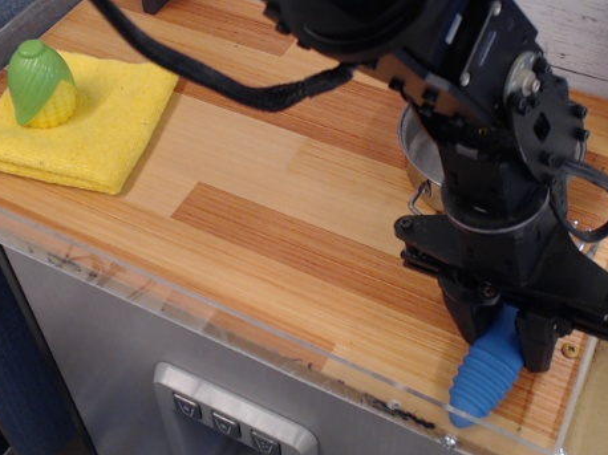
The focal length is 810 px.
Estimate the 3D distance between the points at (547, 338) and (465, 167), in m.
0.098
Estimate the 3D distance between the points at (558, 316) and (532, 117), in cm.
11.1
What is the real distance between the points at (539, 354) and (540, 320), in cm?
2.9
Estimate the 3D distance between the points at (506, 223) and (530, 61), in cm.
6.9
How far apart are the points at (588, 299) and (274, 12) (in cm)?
17.7
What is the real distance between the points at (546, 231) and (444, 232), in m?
0.046
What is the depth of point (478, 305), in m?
0.366
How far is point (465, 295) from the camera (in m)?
0.351
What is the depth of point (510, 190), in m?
0.283
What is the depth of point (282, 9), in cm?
22.8
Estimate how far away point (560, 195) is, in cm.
33.1
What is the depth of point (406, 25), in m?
0.190
